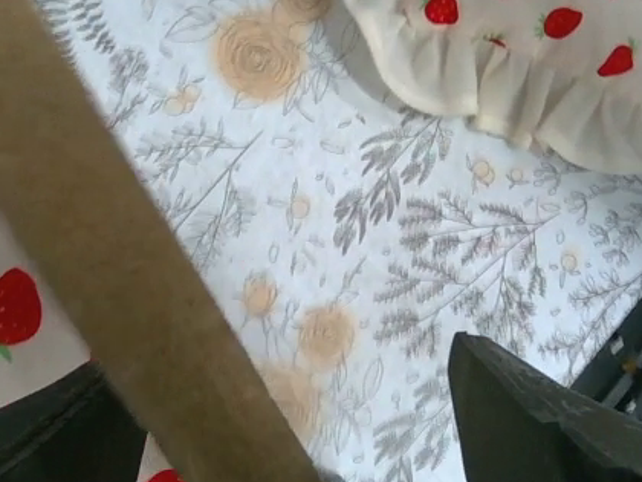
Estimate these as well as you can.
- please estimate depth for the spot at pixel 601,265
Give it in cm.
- Looking through the camera, the spot at pixel 601,265 is about 35.6 centimetres away.
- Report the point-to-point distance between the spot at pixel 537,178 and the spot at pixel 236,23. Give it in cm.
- A string stretched from the spot at pixel 537,178 to the spot at pixel 236,23 would measure 17.6 centimetres.
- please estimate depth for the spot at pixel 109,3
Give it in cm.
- From where the picture was taken, the spot at pixel 109,3 is about 31.5 centimetres away.
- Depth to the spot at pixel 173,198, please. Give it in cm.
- The spot at pixel 173,198 sits 31.2 centimetres from the camera.
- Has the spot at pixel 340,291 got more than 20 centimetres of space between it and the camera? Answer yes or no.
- yes
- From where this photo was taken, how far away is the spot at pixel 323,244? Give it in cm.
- From where the picture was taken, the spot at pixel 323,244 is about 32.5 centimetres away.
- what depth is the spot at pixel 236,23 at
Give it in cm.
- From the lens, the spot at pixel 236,23 is about 32.7 centimetres away.
